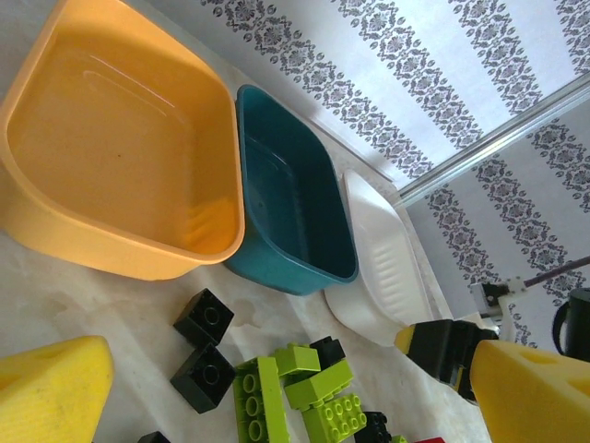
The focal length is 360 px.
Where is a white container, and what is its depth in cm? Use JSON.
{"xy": [367, 311], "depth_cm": 39.7}
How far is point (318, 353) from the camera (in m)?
0.337
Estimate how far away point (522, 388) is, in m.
0.075
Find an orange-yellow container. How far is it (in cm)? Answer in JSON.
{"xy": [120, 152], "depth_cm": 31.2}
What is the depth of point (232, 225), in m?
0.284
